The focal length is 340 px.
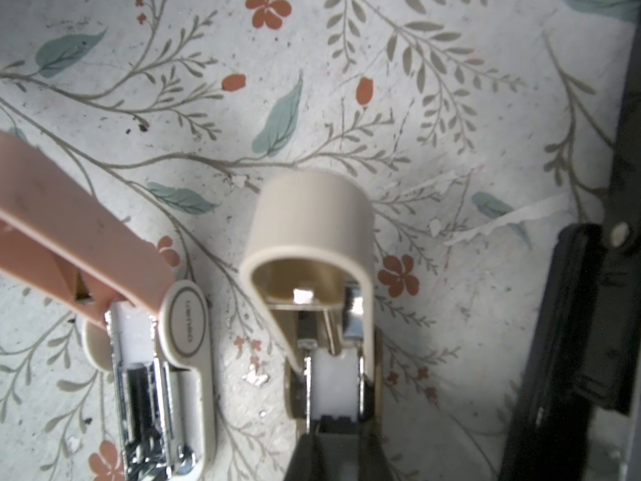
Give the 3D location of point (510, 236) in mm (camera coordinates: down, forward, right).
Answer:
(-1, 111, 63)

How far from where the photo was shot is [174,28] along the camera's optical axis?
141 mm

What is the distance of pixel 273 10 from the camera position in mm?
134

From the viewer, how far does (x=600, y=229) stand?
0.098 metres

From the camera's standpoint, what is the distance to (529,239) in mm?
110

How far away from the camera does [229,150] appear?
0.132 meters

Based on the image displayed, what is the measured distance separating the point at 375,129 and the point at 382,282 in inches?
1.99

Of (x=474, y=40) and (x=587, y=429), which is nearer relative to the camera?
(x=587, y=429)

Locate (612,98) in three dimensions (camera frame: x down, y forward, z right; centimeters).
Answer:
(-4.4, 11.0, 9.6)

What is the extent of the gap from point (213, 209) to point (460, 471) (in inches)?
4.70

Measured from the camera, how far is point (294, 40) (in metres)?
0.131

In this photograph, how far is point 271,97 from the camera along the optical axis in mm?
131

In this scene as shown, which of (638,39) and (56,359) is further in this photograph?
(56,359)

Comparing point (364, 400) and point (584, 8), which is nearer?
point (364, 400)

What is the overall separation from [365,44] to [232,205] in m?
0.073

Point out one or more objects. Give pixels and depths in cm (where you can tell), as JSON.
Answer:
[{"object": "beige stapler", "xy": [308, 235]}, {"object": "pink stapler", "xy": [26, 213], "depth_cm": 6.8}]

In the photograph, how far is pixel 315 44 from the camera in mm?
130

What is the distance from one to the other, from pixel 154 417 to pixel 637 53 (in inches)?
7.22
